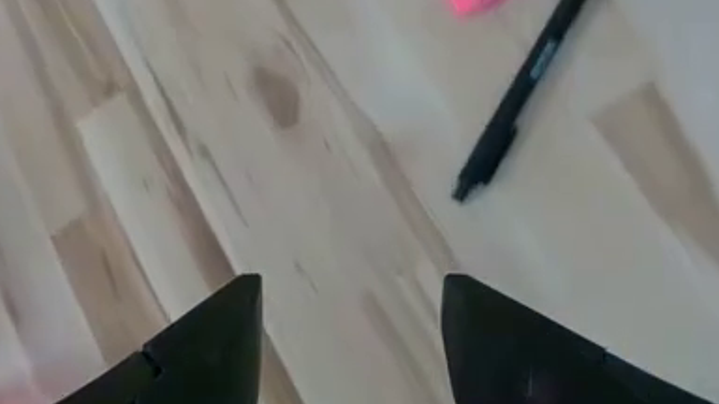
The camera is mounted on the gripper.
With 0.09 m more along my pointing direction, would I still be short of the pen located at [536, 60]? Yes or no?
Yes
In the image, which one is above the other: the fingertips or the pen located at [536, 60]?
The pen located at [536, 60]
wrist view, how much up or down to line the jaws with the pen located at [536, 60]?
0.021 m up
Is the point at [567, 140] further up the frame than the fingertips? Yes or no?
Yes
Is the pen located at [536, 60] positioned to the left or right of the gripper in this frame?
Right
